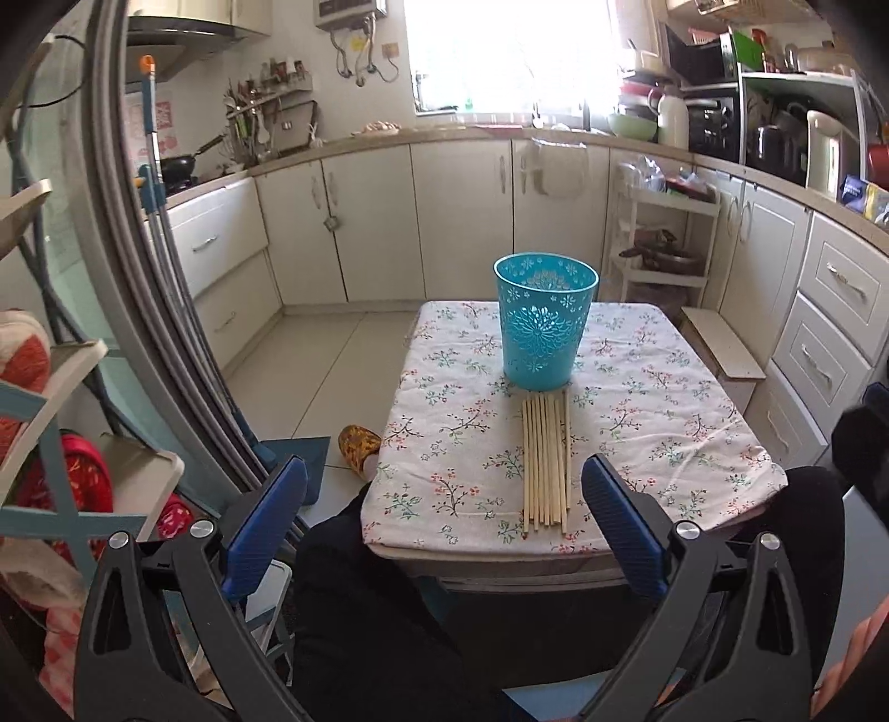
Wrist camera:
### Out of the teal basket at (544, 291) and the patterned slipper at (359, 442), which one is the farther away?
The patterned slipper

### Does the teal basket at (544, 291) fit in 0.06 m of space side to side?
No

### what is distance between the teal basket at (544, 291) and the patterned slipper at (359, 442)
68.0 cm

